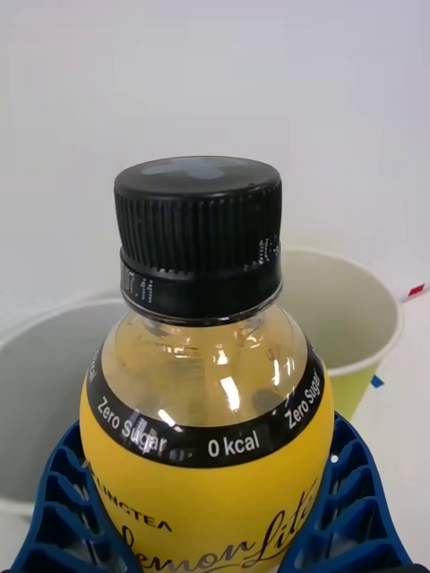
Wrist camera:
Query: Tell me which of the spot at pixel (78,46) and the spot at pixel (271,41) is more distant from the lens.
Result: The spot at pixel (271,41).
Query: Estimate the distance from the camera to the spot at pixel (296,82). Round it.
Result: 38 cm.
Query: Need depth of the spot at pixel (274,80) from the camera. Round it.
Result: 37 cm.
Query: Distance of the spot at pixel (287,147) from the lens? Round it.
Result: 41 cm.
